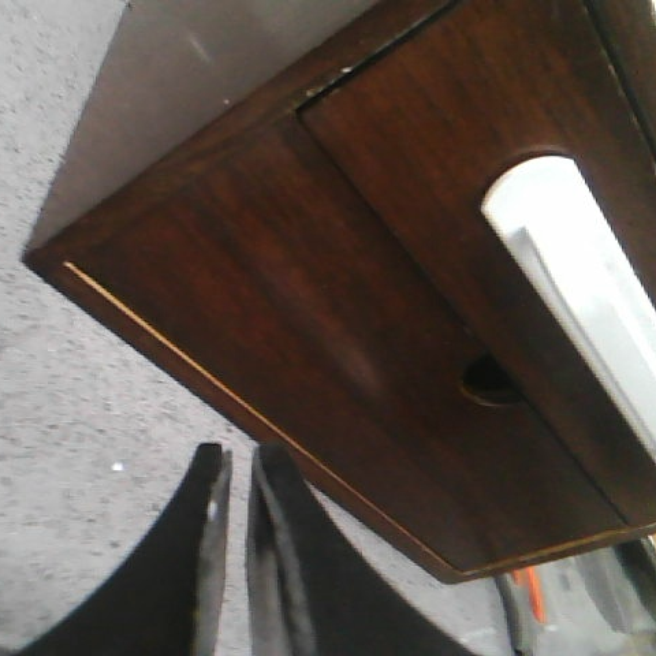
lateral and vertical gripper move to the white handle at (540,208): right: 95mm / up: 24mm
